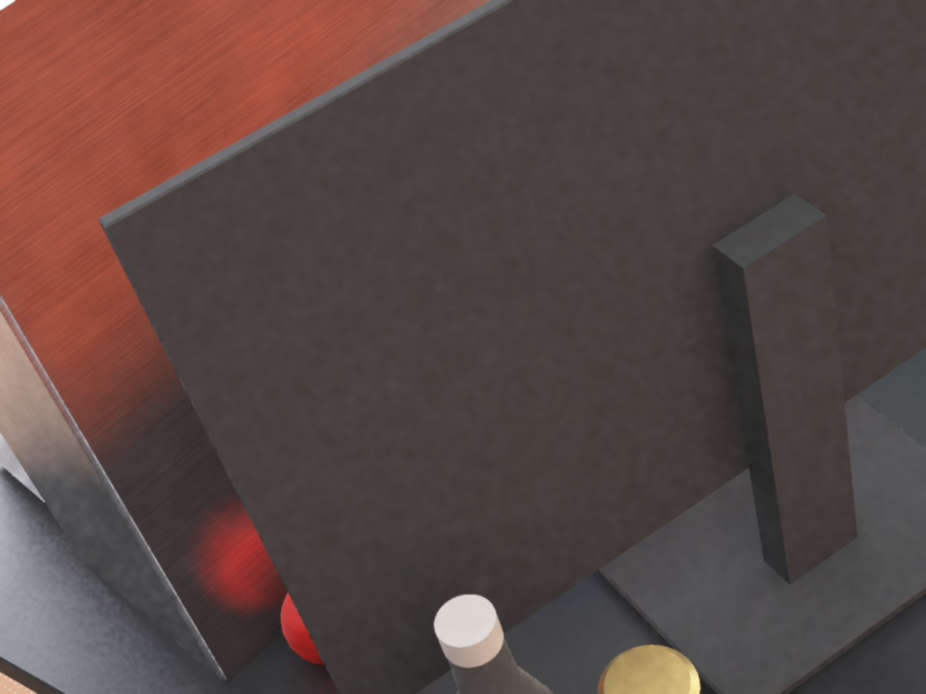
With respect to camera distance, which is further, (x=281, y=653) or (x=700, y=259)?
(x=281, y=653)

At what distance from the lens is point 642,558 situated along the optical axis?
1.038 m

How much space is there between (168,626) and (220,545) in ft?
0.340

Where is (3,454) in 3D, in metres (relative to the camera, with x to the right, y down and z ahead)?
(-0.345, 0.081, 1.204)

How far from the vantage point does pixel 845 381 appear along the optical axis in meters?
0.962

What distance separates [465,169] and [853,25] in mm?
228

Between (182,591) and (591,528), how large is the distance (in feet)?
0.871

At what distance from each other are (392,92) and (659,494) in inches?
13.57

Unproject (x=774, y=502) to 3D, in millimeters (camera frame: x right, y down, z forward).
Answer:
(184, 92, 947)

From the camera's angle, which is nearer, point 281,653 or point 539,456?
point 539,456

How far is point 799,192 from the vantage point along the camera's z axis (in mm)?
848

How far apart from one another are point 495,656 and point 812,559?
308mm

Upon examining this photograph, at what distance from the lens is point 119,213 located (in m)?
0.637

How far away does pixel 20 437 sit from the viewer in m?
1.021

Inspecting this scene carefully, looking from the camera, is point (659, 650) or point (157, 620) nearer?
point (659, 650)

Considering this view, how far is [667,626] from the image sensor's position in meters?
0.997

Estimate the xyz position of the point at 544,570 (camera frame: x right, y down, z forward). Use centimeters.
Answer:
(4.6, 12.5, 90.1)

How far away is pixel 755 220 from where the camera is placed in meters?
0.837

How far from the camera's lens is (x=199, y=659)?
1063 millimetres

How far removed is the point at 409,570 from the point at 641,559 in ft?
0.807

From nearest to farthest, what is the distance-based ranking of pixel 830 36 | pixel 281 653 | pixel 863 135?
pixel 830 36 < pixel 863 135 < pixel 281 653

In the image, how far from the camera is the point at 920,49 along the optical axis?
2.758 ft

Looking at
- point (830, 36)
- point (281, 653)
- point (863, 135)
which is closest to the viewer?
point (830, 36)
